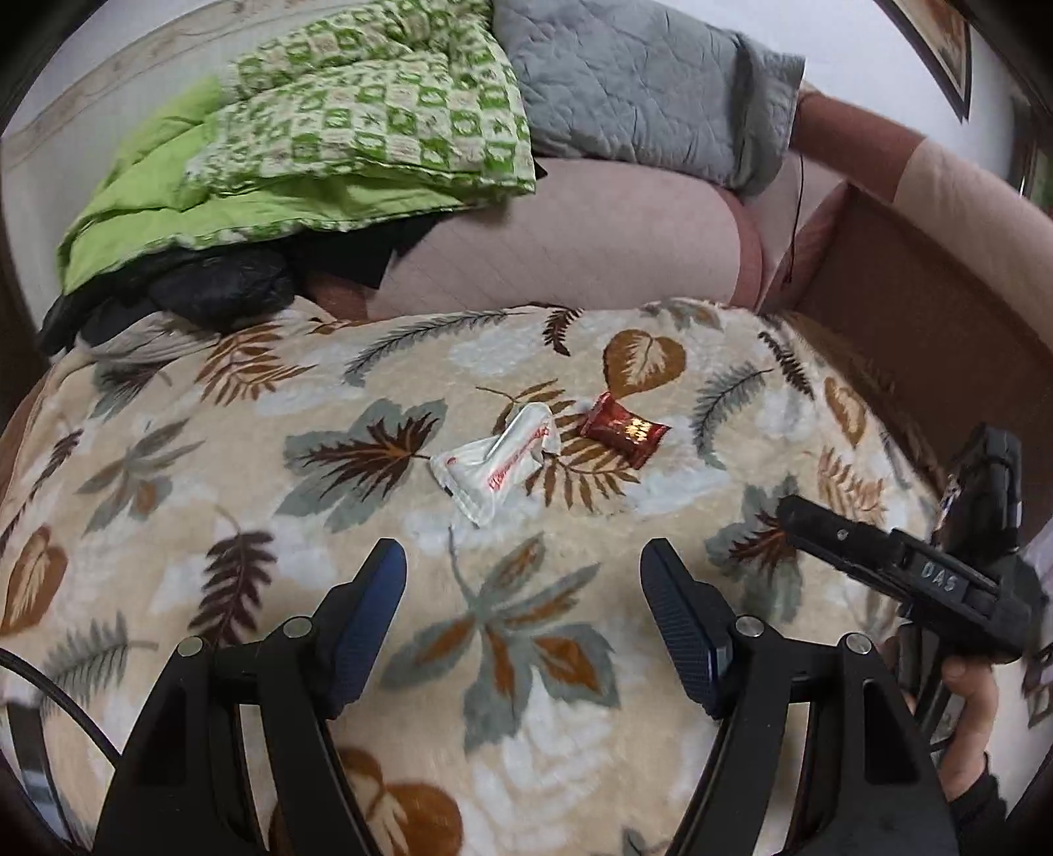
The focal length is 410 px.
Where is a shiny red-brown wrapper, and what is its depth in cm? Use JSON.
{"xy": [612, 426], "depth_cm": 36.2}
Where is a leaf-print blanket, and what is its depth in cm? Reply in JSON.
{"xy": [199, 482], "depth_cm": 27.3}
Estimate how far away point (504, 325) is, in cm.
49.7
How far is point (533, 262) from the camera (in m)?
0.52
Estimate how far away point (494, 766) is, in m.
0.18
